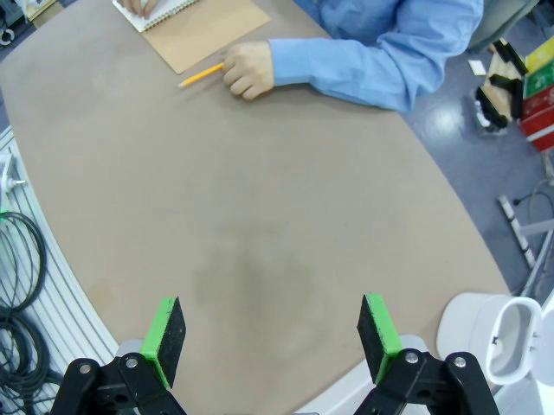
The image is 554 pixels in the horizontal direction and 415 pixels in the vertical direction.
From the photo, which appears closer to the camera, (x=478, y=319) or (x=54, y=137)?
(x=478, y=319)

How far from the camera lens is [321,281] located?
45.5 centimetres

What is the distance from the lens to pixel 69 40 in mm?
469

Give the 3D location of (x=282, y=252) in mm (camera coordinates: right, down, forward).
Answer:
(9, 53, 455)

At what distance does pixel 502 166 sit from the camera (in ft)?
5.043

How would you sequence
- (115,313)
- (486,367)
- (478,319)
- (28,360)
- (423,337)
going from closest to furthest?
(486,367), (478,319), (115,313), (423,337), (28,360)

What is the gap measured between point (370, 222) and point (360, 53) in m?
0.267

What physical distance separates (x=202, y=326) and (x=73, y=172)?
1.066 feet

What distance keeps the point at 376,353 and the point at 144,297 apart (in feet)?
1.321

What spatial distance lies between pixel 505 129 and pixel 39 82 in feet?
7.301

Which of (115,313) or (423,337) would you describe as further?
(423,337)

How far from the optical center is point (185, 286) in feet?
1.428

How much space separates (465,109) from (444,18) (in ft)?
4.850

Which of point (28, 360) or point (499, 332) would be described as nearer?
point (499, 332)

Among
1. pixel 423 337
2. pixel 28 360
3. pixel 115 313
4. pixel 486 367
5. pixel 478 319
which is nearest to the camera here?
pixel 486 367

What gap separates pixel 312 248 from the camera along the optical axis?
46.1 centimetres

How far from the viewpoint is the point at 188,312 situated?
431mm

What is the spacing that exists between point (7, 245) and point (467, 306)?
0.932 metres

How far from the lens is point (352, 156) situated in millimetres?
486

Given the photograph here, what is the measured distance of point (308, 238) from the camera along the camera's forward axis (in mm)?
462

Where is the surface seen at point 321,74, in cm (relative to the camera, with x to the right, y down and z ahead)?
(6.8, -21.3, 43.8)

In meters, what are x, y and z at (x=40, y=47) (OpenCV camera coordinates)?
(-0.504, -0.359, 0.461)

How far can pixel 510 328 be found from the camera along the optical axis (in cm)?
41.0
